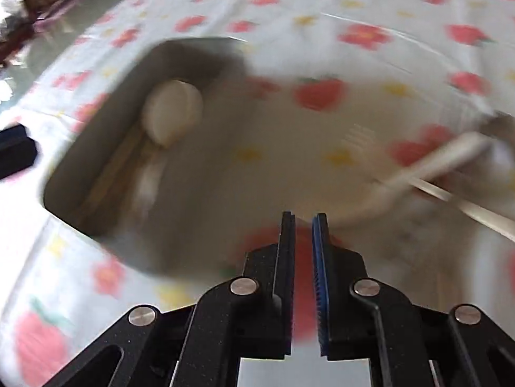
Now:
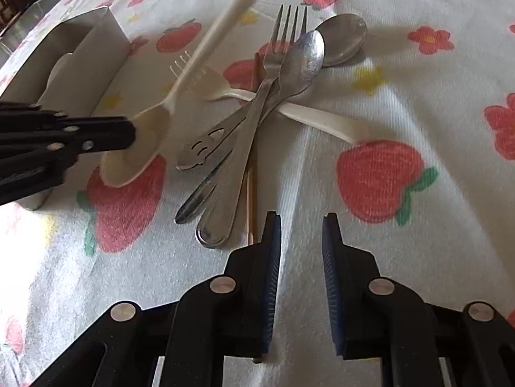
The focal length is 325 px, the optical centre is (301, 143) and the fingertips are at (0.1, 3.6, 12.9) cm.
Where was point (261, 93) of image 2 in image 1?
[439, 186]
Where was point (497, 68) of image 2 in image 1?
out of view
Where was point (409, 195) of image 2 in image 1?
out of view
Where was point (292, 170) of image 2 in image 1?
[474, 266]
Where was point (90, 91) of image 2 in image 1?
[220, 139]
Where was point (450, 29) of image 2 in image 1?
out of view
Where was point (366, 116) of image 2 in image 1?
out of view
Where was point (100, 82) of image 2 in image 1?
[229, 129]
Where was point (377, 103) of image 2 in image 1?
out of view
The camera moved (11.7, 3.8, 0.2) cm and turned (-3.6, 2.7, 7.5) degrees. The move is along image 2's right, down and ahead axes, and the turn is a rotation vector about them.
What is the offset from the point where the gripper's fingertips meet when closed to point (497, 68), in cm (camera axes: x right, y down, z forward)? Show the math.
In image 1: out of view, so can't triangulate
Depth by eye ~ 19.4 cm
Right of the camera ~ 13.7 cm
Down from the camera ~ -5.3 cm
Offset = (right, down, depth) - fingertips = (13.7, -5.3, 19.4) - (0.1, 3.6, 12.9) = (13.6, -8.9, 6.5) cm
If I closed now, would that point be between the fingertips? no
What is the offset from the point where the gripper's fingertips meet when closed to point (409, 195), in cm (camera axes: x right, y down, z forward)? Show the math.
In image 1: out of view, so can't triangulate
Depth by eye ~ 15.7 cm
Right of the camera ~ 5.5 cm
Down from the camera ~ 2.6 cm
Offset = (right, down, depth) - fingertips = (5.5, 2.6, 15.7) - (0.1, 3.6, 12.9) = (5.4, -1.0, 2.8) cm
If I closed now, would that point be between the fingertips? no
